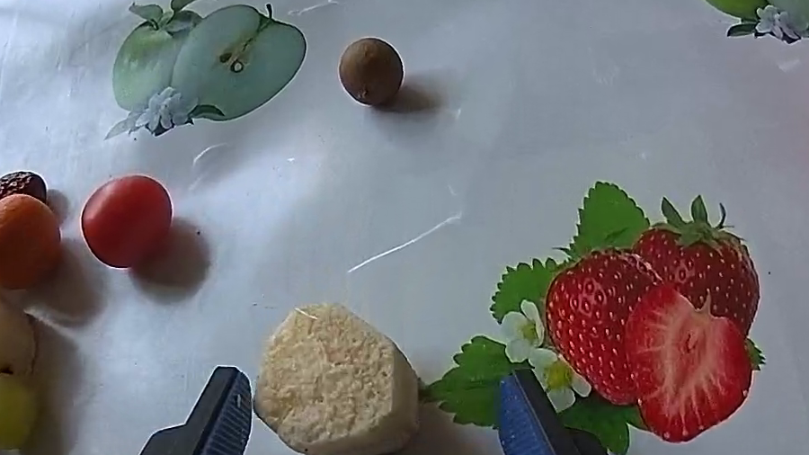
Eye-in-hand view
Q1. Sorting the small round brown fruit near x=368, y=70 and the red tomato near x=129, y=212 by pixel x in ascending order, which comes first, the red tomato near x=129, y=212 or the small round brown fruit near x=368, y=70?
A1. The red tomato

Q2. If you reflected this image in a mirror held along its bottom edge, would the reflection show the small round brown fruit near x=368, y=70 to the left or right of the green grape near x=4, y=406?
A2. Right

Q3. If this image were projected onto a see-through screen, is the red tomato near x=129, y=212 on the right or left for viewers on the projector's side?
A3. Left

